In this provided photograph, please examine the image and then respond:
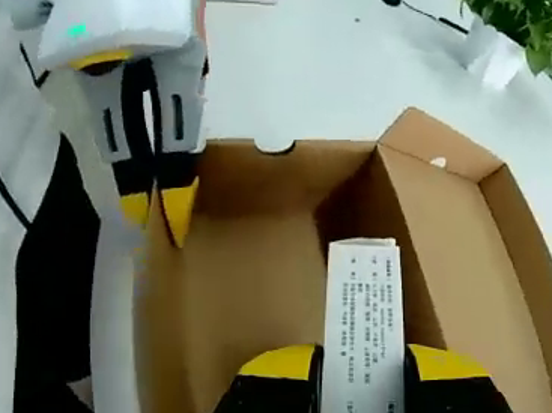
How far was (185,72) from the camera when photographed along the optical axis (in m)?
0.164

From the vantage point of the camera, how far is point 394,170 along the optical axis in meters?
0.215

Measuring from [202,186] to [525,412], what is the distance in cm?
30.7

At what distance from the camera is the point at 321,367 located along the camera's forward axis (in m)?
0.095

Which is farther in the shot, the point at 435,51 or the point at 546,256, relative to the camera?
the point at 435,51

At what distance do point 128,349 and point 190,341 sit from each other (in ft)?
0.173

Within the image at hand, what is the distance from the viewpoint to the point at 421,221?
0.196 m

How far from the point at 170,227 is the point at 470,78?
0.647m

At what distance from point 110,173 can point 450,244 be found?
0.315 meters

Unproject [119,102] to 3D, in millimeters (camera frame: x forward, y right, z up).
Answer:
(168, -97, 60)

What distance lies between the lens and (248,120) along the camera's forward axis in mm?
358

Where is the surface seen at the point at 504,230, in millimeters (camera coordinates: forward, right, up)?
(250, 218, -24)

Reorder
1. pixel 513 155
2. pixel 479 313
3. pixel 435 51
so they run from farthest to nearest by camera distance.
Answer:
pixel 435 51, pixel 513 155, pixel 479 313

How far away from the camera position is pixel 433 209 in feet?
0.700

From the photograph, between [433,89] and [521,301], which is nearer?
[521,301]

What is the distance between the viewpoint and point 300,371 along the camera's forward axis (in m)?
0.085

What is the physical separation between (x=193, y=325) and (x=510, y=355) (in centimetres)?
23.8

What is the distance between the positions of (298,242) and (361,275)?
0.164 m

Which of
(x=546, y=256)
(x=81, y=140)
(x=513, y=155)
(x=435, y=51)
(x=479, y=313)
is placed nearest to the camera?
(x=479, y=313)

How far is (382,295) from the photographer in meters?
0.105

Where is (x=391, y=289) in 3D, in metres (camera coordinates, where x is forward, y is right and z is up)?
(0.105, 0.040, -0.030)

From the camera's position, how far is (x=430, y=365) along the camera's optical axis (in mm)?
78

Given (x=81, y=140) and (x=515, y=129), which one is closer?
(x=81, y=140)
